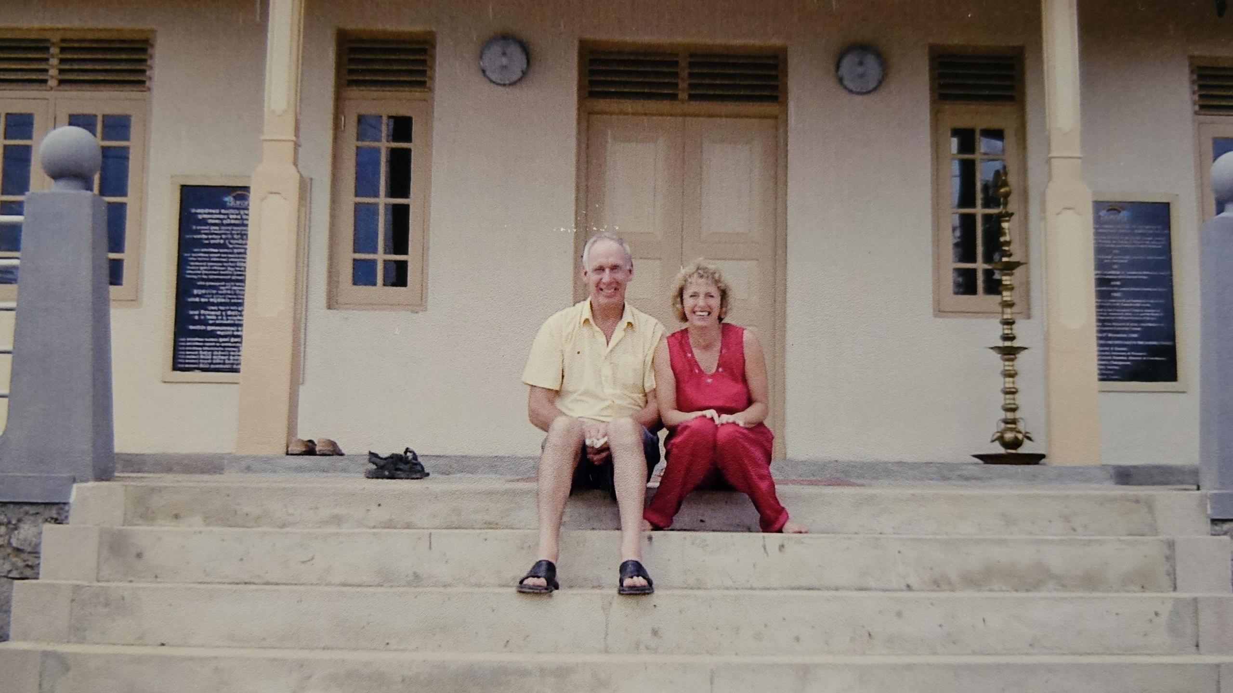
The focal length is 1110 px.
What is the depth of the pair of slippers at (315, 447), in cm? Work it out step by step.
Opposite edges: (286, 450), (342, 450)
Physical size ~ 30.5 cm
Size in the image = 342 - 286 = 56 px
Depth = focal length * physical size / size in the image = 1110 * 30.5 / 56 = 604.6 cm
